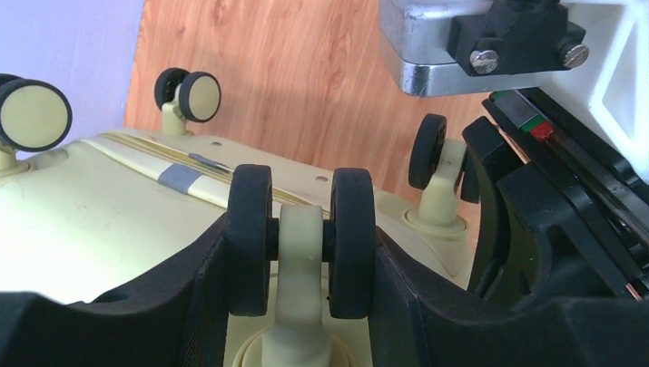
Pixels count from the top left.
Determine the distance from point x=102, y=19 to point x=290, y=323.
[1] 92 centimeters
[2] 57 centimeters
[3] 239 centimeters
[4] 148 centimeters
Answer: [2] 57 centimeters
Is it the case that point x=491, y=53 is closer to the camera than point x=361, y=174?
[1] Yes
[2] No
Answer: [1] Yes
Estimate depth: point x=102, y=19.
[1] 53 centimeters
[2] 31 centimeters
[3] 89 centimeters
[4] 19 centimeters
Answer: [1] 53 centimeters
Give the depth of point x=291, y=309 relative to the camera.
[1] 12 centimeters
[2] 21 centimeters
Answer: [1] 12 centimeters
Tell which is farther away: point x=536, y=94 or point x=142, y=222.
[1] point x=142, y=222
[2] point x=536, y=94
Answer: [1] point x=142, y=222
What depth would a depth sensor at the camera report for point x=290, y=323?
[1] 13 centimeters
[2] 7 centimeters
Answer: [1] 13 centimeters
